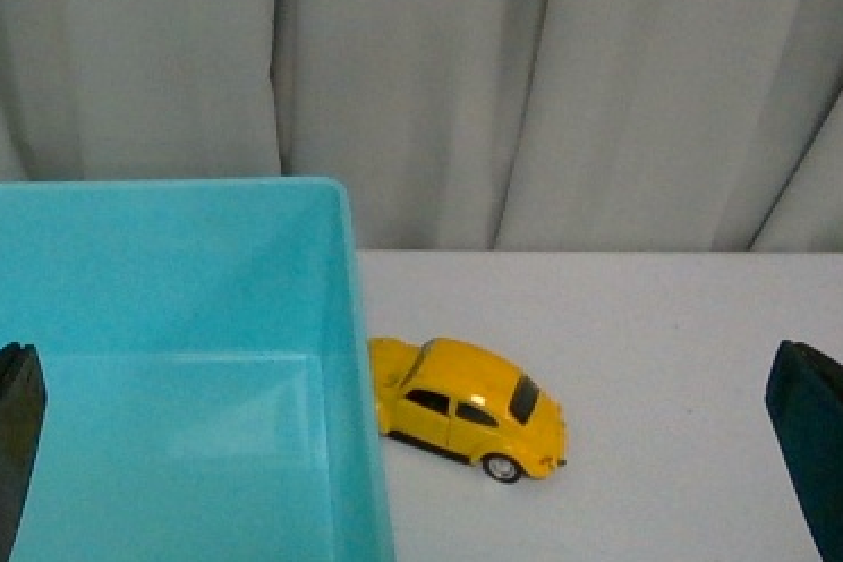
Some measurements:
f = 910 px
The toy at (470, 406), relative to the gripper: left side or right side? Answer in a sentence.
Relative to my fingers, the toy at (470, 406) is on my right.
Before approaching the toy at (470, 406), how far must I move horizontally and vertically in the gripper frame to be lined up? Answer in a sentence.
The in-plane displacement from the gripper axis to the toy at (470, 406) amounts to 6.0 centimetres to the right and 21.5 centimetres down.
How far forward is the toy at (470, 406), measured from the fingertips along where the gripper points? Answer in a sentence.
The gripper's remaining advance to be level with the toy at (470, 406) is 20.5 centimetres.
